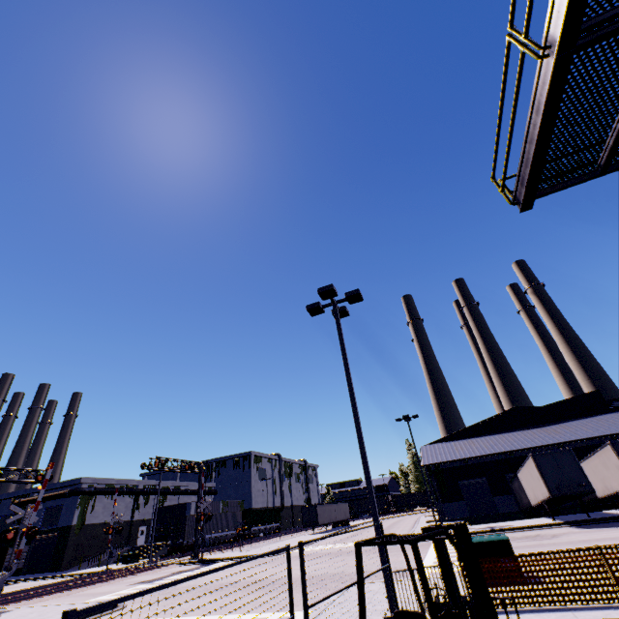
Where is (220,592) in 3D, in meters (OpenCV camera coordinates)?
(-4.44, 14.05, 15.38)

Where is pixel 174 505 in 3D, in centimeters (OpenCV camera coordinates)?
(-2312, 3356, 5303)

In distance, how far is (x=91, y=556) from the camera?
43.5 m

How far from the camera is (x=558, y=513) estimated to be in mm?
29031

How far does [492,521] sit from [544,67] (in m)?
42.2

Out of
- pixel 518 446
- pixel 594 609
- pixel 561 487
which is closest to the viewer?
pixel 594 609

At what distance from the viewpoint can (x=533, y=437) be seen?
32531 mm

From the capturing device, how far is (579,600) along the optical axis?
7109 mm

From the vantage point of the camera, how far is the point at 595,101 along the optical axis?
532cm

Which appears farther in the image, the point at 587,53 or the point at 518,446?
the point at 518,446

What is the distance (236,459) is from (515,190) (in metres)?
76.1

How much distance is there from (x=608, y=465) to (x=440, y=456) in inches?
568

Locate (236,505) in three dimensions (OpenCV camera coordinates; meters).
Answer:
(-14.75, 39.55, 62.50)

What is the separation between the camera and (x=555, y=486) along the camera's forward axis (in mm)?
21234

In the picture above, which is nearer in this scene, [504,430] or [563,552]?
[563,552]

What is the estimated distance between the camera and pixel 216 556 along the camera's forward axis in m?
31.1

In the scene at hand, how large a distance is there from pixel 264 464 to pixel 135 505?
2899cm

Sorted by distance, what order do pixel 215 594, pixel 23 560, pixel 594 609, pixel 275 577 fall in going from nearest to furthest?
1. pixel 594 609
2. pixel 215 594
3. pixel 275 577
4. pixel 23 560

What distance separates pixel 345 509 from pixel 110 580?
4216 centimetres

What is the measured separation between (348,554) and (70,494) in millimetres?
42779

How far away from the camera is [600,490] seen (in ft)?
82.5

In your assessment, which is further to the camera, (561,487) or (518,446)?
(518,446)

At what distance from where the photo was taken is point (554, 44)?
438 cm
